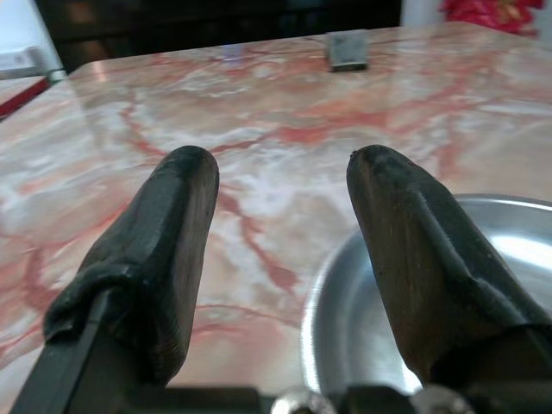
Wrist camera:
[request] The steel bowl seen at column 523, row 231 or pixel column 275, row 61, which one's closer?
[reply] the steel bowl seen at column 523, row 231
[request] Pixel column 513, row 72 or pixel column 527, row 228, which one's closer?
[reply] pixel column 527, row 228
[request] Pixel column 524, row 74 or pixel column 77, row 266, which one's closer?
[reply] pixel column 77, row 266
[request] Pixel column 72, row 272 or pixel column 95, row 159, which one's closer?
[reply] pixel column 72, row 272
